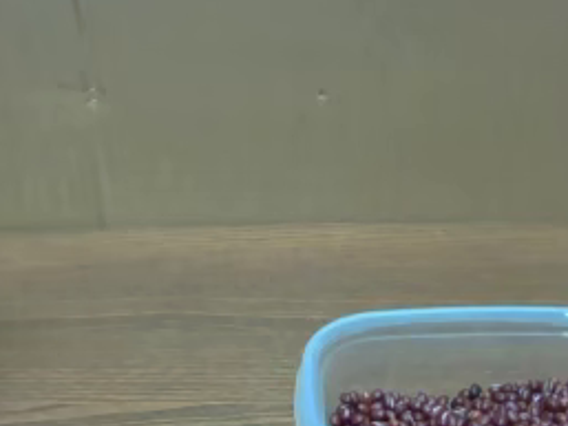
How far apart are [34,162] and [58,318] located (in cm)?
18.6

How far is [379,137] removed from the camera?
61.1cm

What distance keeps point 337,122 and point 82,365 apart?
11.48 inches

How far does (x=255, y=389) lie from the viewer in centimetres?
41.3

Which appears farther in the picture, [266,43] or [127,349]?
[266,43]

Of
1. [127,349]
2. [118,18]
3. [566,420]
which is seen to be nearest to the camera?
[566,420]

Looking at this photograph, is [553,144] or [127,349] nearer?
[127,349]

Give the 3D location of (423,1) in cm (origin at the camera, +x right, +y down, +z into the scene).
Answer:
(10.7, -16.4, 56.9)

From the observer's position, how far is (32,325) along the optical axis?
485 millimetres

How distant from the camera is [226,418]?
390 millimetres

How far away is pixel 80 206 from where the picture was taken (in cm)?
63.8

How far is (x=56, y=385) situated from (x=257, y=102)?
0.288m

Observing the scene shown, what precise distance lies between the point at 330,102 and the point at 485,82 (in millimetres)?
125

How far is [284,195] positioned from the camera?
0.631 metres

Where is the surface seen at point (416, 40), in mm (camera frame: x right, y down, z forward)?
(105, -136, 581)

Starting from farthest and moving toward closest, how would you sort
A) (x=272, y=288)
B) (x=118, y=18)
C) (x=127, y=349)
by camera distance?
(x=118, y=18) > (x=272, y=288) > (x=127, y=349)

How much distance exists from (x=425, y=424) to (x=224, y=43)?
36.9 cm

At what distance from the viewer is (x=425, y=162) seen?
2.026ft

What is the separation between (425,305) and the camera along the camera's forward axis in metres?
0.498

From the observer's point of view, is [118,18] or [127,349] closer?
[127,349]

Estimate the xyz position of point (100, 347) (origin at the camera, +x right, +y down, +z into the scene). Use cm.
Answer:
(-11.9, 8.8, 46.0)

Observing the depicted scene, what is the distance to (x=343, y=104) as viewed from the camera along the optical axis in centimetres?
60.1

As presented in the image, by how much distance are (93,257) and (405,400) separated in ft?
1.067
